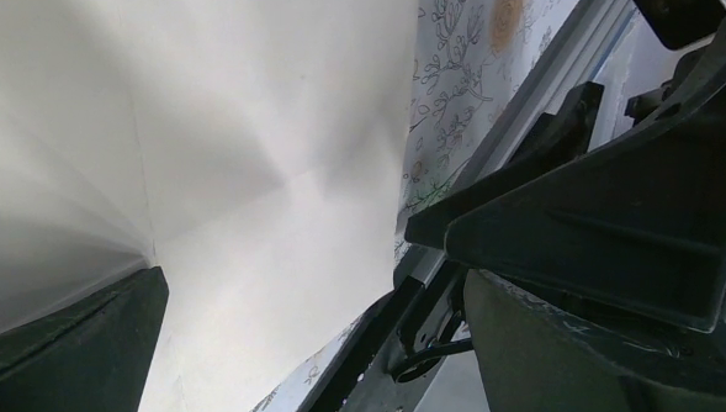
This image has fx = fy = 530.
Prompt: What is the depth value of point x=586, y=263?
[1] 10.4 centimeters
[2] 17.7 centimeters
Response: [2] 17.7 centimeters

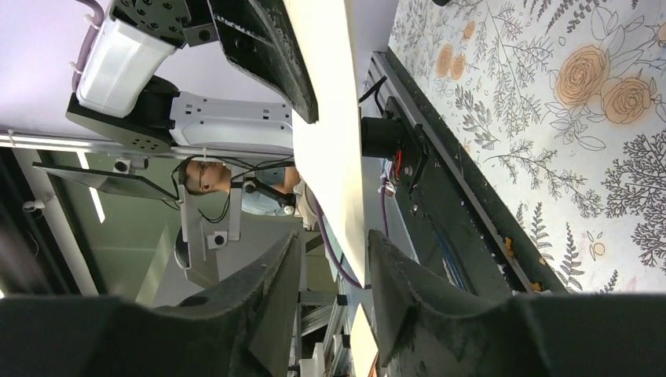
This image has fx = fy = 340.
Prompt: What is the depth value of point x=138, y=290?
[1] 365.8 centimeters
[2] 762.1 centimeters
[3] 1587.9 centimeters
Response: [1] 365.8 centimeters

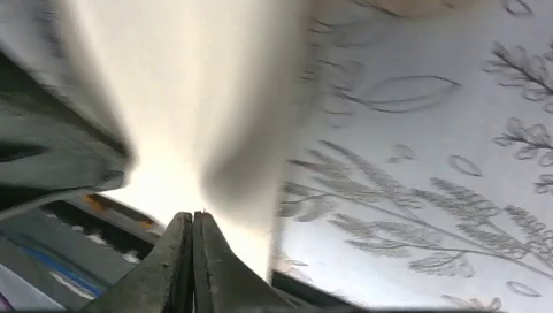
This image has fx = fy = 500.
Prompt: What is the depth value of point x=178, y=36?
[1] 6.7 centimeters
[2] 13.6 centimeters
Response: [2] 13.6 centimeters

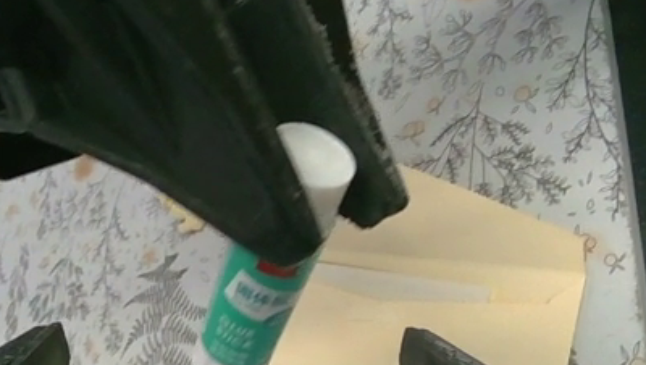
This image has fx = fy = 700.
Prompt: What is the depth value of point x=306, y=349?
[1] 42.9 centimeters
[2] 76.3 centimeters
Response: [1] 42.9 centimeters

